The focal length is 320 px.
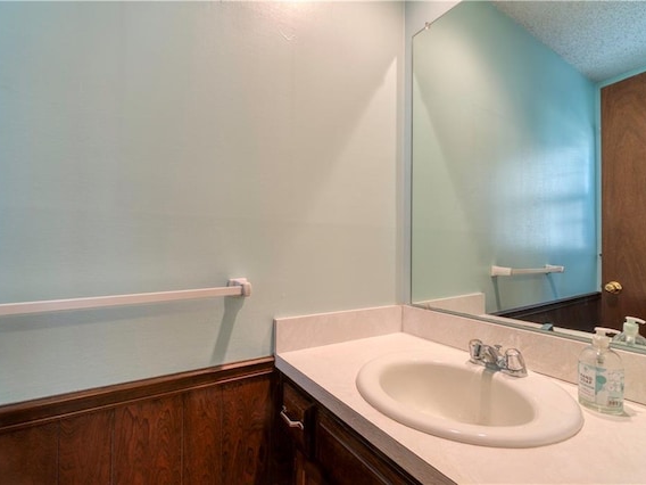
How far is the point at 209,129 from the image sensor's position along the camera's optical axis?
94 cm

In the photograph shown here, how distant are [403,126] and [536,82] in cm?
49

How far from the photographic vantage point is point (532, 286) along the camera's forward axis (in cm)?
105

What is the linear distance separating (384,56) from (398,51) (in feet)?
0.29

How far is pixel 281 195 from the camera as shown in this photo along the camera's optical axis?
3.41 feet

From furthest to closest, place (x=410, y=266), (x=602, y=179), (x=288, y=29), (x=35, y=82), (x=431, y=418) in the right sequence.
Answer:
1. (x=410, y=266)
2. (x=288, y=29)
3. (x=602, y=179)
4. (x=35, y=82)
5. (x=431, y=418)

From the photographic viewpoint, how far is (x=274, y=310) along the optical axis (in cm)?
104

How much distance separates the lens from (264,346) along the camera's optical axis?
3.35 feet

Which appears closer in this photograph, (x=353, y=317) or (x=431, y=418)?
(x=431, y=418)

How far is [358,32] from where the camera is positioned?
121cm

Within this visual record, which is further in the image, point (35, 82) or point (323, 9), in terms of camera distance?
point (323, 9)

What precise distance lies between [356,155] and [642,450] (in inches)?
41.3

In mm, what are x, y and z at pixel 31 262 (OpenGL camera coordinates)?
(-660, -45, -741)

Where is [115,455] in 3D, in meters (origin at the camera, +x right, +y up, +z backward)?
(-0.52, -0.54, -0.82)

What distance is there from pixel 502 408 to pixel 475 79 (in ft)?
3.91

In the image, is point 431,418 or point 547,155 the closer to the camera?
point 431,418

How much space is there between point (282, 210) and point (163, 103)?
0.44m

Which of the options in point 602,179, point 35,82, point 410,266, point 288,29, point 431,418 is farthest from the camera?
point 410,266

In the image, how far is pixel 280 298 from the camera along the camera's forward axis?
1.05m

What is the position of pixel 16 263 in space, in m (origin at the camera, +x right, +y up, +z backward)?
(-0.68, -0.05, -0.73)

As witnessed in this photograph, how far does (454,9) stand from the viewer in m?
1.21

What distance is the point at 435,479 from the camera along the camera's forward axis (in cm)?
51

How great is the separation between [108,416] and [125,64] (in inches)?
35.1
